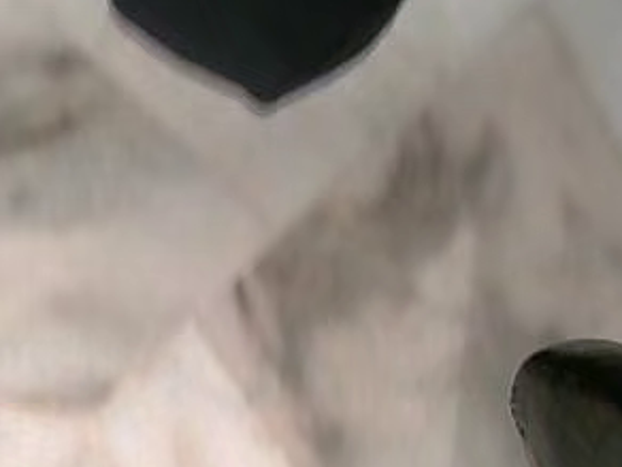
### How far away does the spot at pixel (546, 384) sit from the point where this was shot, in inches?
Around 3.9 inches.

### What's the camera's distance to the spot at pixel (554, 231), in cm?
Around 68.8 centimeters.

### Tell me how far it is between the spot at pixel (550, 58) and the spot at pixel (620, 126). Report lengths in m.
Around 0.076 meters.

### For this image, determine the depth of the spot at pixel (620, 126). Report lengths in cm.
Around 70.6 centimeters.

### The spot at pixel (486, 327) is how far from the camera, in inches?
Around 26.5 inches.

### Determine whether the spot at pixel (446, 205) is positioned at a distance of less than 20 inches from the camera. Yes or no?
No.

